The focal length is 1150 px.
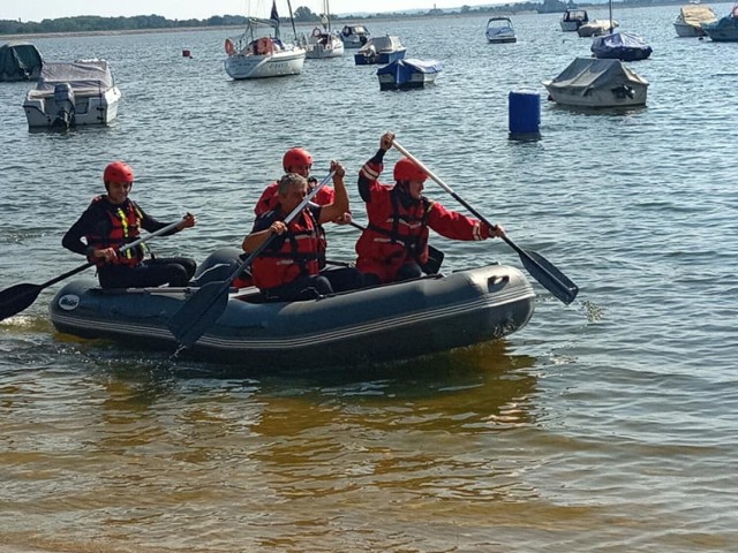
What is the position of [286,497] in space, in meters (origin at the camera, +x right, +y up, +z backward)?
(-0.47, -1.25, -6.54)

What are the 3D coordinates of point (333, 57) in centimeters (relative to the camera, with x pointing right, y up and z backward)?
(-208, 1298, -6800)

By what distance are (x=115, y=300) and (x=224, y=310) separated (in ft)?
4.04

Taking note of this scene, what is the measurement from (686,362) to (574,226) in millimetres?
5564

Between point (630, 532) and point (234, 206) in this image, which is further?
point (234, 206)

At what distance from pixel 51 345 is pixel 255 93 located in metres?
33.0

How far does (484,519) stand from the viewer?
20.2 feet

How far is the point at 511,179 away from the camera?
18.4m

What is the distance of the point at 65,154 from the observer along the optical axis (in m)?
25.3

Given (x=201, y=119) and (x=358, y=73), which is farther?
(x=358, y=73)

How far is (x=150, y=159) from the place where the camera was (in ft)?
76.5

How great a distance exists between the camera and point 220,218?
52.2ft

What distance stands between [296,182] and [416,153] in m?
14.0

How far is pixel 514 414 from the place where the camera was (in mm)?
7902

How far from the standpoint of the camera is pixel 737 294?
10703 mm

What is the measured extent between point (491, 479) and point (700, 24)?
62493mm

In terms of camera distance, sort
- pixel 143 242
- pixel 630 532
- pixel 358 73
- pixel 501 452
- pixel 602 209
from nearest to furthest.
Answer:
pixel 630 532, pixel 501 452, pixel 143 242, pixel 602 209, pixel 358 73

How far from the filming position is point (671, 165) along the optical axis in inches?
741

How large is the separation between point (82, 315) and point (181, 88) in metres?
39.8

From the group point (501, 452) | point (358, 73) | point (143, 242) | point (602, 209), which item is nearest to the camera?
point (501, 452)

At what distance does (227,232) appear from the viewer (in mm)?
14820

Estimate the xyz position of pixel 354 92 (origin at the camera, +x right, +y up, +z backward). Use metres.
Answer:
(-0.51, 6.47, -40.47)

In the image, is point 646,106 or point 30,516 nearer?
point 30,516
